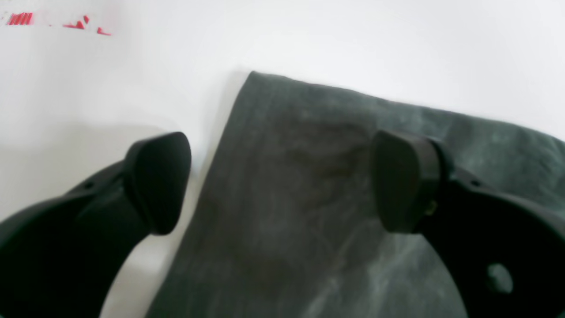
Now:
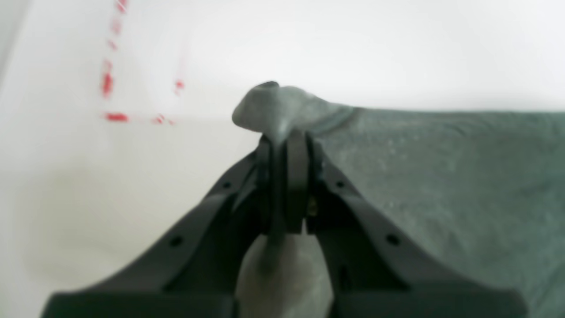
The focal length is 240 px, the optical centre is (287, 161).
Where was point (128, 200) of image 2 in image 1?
[14, 157]
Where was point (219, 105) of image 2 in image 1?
[188, 17]
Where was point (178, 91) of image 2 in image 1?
out of view
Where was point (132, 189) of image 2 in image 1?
[22, 138]
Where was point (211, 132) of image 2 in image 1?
[171, 59]
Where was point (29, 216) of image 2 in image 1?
out of view
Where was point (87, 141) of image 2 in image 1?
out of view
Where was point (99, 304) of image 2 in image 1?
on the gripper
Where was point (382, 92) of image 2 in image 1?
[450, 38]
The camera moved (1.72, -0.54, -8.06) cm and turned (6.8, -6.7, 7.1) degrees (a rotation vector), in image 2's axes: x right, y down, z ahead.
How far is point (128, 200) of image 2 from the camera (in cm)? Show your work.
Match in image 1: (14, 157)
Lens distortion: too large to triangulate
Depth ≈ 22.2 cm
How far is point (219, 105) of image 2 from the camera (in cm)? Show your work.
Match in image 1: (188, 17)
Lens distortion: small
Corrected for the turn = (188, 17) rotated by (-6.8, 6.7, -7.1) degrees = (210, 68)
Parallax in y = 68 − 105 = -37 px
Pixels from centre = 68 − 161 = -93 px
Depth = (focal length × move down − pixels from centre × move ahead) ÷ parallax = (240 × (-0.54) − (-93) × (-8.06)) ÷ (-37) = (-129.6 − 749.58) ÷ (-37) = -879.18 ÷ (-37) = 23.8 cm
